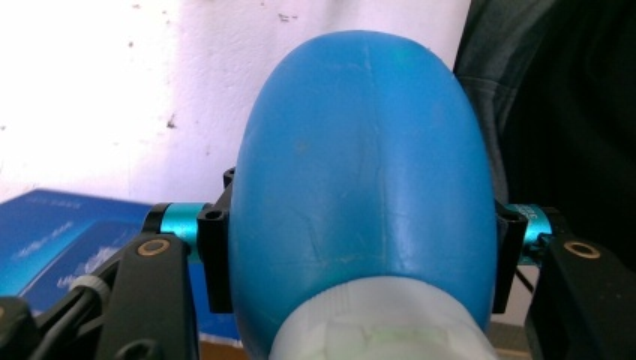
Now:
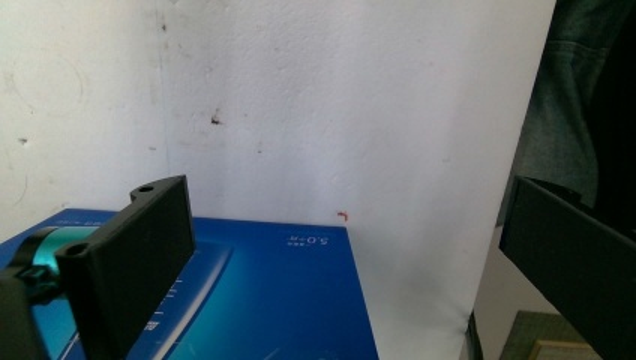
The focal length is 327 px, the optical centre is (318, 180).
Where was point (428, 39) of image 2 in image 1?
hidden
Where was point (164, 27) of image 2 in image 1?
[131, 44]
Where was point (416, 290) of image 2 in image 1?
hidden
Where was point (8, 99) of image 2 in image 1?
out of view
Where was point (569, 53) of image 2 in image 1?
[491, 91]
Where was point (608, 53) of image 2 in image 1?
[518, 94]
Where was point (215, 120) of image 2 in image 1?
[170, 124]
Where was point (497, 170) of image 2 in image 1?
hidden
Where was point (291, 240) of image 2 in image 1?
hidden
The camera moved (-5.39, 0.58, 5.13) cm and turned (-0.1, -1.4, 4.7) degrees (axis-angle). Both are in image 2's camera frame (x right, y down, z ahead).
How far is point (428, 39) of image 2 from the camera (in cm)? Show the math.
In image 1: hidden, so can't triangulate
Depth by eye ≈ 25.1 cm
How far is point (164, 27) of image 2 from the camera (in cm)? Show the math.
In image 1: (131, 44)
Lens distortion: small
With the camera's turn undone = (131, 44) rotated by (0.1, 1.4, -4.7) degrees = (131, 60)
Parallax in x = 131 − 164 = -33 px
Pixels from centre = 131 − 318 = -187 px
Depth = (focal length × move right − pixels from centre × move ahead) / parallax = (327 × (-5.39) − (-187) × 5.13) / (-33) = (-1762.53 − (-959.31)) / (-33) = -803.22 / (-33) = 24.3 cm
